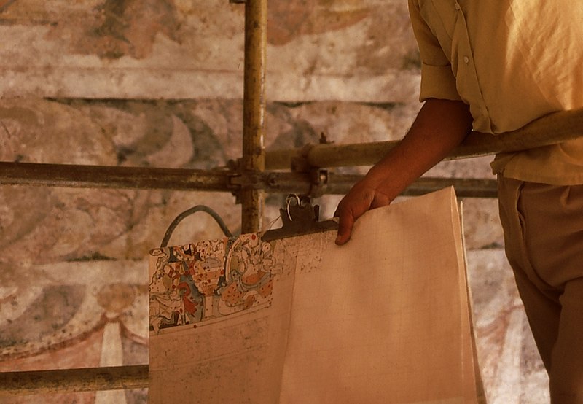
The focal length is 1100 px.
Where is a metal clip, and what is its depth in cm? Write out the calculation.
Pixel: (299, 219)
Opposite edges: (261, 236), (334, 220)
Apparent span = sqrt((334 - 261)^2 + (236 - 220)^2) = 75 px
Physical span: about 12.0 cm
Distance from the camera = focal length * physical span / apparent span = 1100 * 12.0 / 75 = 176.0 cm
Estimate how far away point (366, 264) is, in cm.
170.3
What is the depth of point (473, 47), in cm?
182.3
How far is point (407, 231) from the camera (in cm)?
167.3
